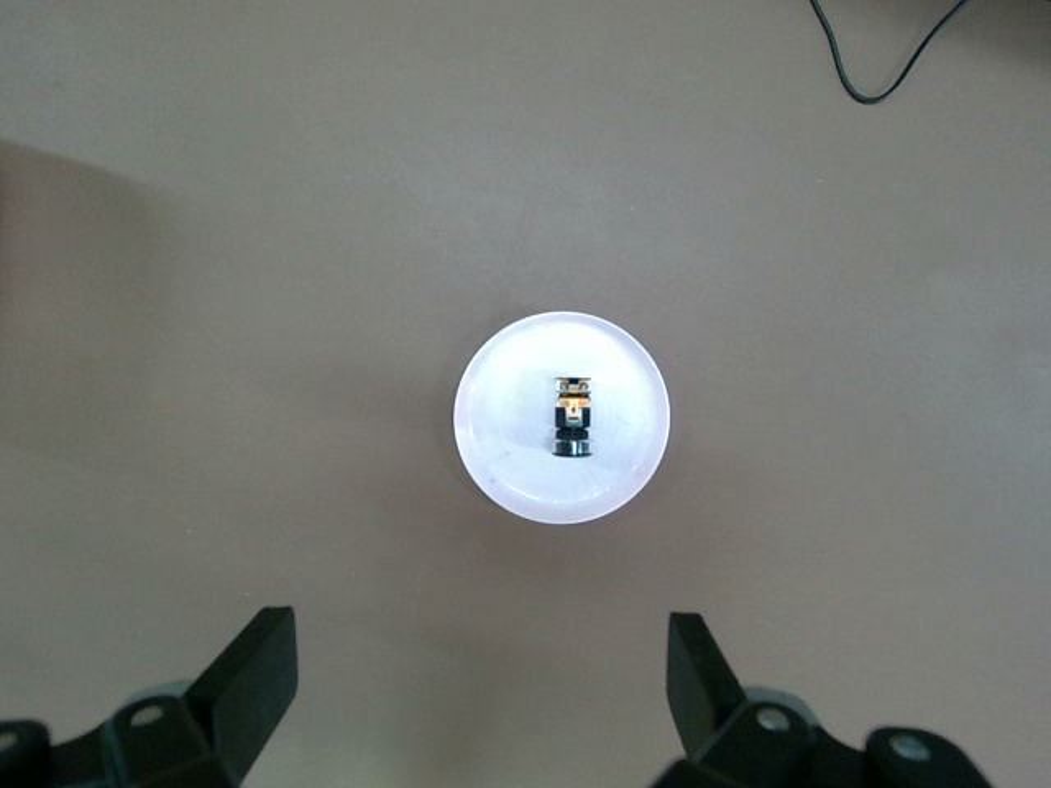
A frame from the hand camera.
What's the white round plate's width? 0.186 meters
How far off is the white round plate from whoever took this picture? 0.561 meters
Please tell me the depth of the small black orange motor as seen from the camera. 0.524 meters
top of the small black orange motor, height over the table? 0.039 meters
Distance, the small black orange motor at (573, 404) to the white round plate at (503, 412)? 0.071 meters
